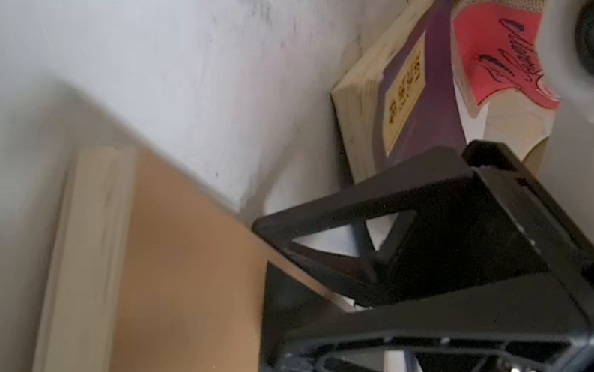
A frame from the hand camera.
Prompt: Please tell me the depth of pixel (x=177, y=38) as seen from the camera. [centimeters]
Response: 13.6 centimeters or so.

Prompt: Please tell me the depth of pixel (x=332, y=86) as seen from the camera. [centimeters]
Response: 23.5 centimeters or so.

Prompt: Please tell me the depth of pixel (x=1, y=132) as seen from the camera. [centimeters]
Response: 9.0 centimeters or so.

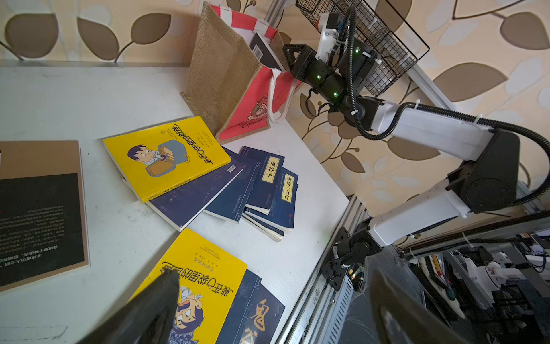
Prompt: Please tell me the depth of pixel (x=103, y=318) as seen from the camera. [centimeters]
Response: 27.0 centimeters or so.

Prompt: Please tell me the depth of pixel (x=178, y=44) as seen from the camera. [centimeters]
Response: 59.5 centimeters or so.

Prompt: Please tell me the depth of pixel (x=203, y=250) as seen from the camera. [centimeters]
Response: 36.2 centimeters or so.

